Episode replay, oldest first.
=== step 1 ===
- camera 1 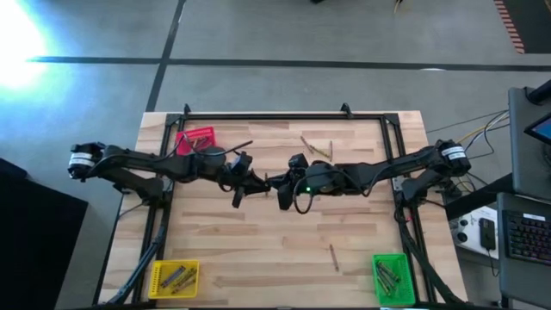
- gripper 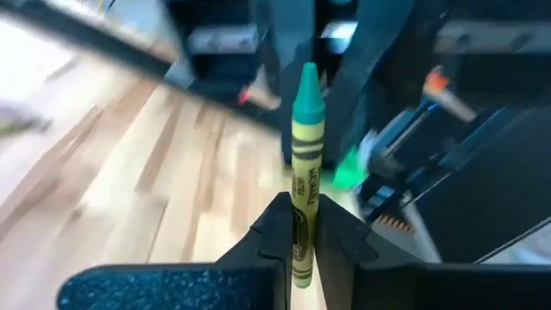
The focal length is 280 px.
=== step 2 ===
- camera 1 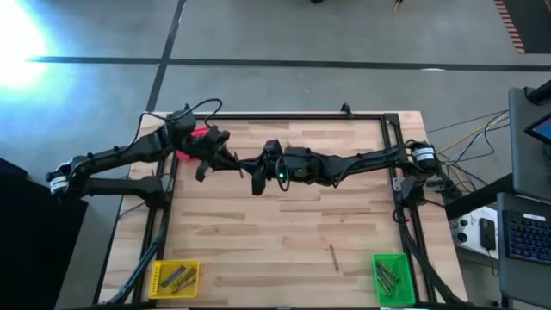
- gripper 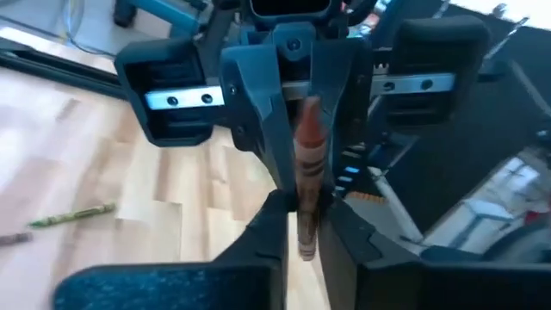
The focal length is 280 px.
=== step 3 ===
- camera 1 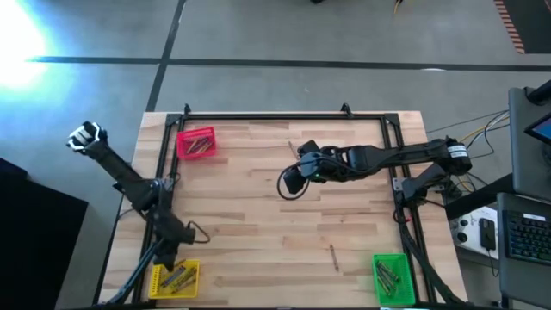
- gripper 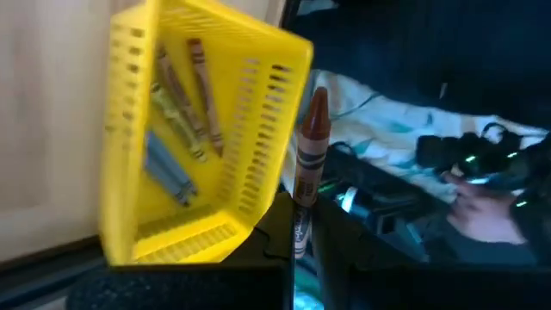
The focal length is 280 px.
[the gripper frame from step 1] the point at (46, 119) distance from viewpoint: 35 centimetres
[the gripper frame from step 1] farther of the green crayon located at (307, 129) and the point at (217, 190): the point at (217, 190)
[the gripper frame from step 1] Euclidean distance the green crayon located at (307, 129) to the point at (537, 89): 12 centimetres
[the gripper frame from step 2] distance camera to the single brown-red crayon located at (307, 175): 9 centimetres
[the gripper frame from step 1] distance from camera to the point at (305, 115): 7 centimetres
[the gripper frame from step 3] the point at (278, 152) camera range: 20 centimetres
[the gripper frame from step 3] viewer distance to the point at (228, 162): 22 centimetres
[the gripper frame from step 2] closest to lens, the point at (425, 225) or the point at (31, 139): the point at (31, 139)
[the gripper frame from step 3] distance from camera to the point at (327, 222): 8 centimetres
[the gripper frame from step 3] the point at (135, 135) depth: 11 centimetres
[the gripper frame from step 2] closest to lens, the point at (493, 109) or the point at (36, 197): the point at (36, 197)
